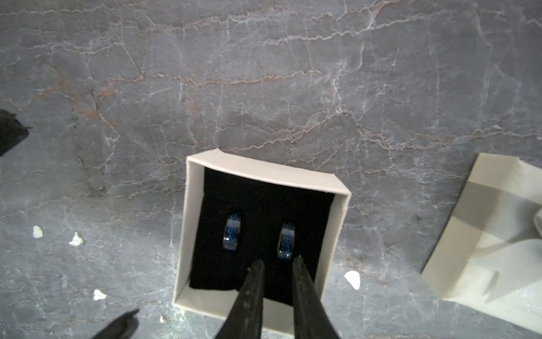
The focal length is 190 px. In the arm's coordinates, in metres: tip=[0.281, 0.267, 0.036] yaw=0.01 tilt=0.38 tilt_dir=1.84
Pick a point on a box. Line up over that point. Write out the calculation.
Box: at (482, 271)
Spot straight below the gripper: (277, 256)
Gap right in the picture ≈ 0.100 m
Gap up in the picture ≈ 0.003 m
Picture right, in the arm's axes = (cos(yaw), sin(yaw)) = (cos(0.01), sin(0.01)) = (1.000, 0.010)
Picture up, in the arm's axes = (-sin(yaw), cos(yaw)) = (-0.010, 1.000)
Move = gap right × picture right + gap up × picture up = 0.100 × (1.000, 0.010) + 0.003 × (-0.010, 1.000) = (0.100, 0.004) m
Target = tip + move = (0.281, 0.267) + (0.100, 0.004) = (0.381, 0.271) m
Length of the move = √(0.100² + 0.004²) = 0.100 m
Lined up before the move (within 0.02 m)? 0.100 ≥ 0.02, so no
